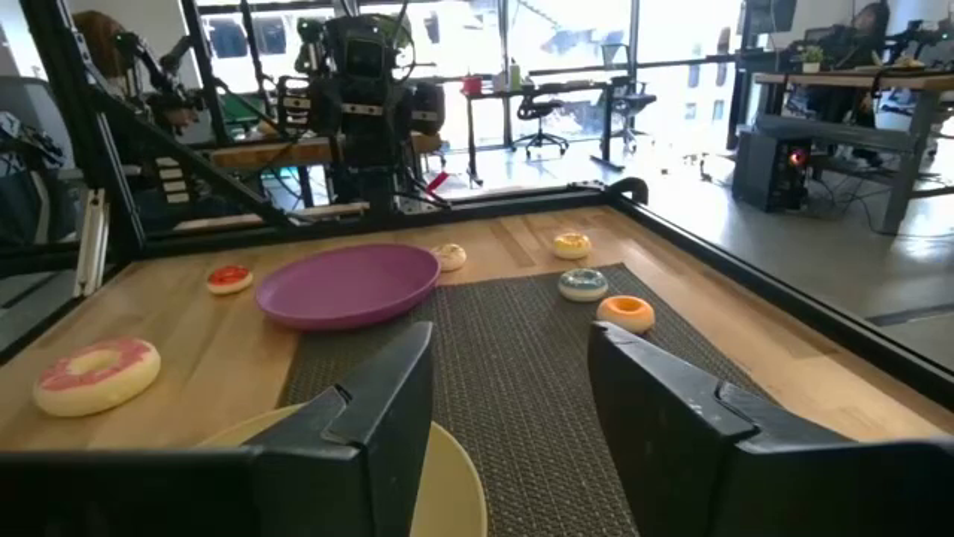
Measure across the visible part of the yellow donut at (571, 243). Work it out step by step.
Actual size ≈ 4.5 cm
Edges: (553, 246), (591, 246)
Apparent size = 591 − 553 = 38 px
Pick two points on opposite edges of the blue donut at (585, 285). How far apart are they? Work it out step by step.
Actual size ≈ 4.9 cm
Edges: (558, 284), (607, 284)
Apparent size = 607 − 558 = 49 px
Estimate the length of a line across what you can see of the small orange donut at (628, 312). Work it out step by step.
Actual size ≈ 4.6 cm
Edges: (601, 304), (653, 321)
Apparent size = √((653 − 601)² + (321 − 304)²) = 55 px
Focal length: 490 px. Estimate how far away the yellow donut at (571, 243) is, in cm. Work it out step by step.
Depth = focal length × actual size ÷ apparent size = 490 × 4.5 ÷ 38 = 58.0 cm
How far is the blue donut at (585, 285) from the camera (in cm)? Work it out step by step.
Depth = focal length × actual size ÷ apparent size = 490 × 4.9 ÷ 49 = 49.0 cm
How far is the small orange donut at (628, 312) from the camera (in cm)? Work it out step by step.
Depth = focal length × actual size ÷ apparent size = 490 × 4.6 ÷ 55 = 41.0 cm
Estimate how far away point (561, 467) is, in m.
0.290
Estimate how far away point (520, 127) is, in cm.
426.2
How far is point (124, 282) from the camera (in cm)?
60.5
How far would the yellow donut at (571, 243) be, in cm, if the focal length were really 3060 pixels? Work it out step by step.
Depth = focal length × actual size ÷ apparent size = 3060 × 4.5 ÷ 38 = 362.4 cm
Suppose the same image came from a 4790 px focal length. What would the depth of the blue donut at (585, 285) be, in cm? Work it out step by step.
Depth = focal length × actual size ÷ apparent size = 4790 × 4.9 ÷ 49 = 479.0 cm
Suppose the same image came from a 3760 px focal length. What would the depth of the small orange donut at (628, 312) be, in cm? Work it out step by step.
Depth = focal length × actual size ÷ apparent size = 3760 × 4.6 ÷ 55 = 314.5 cm
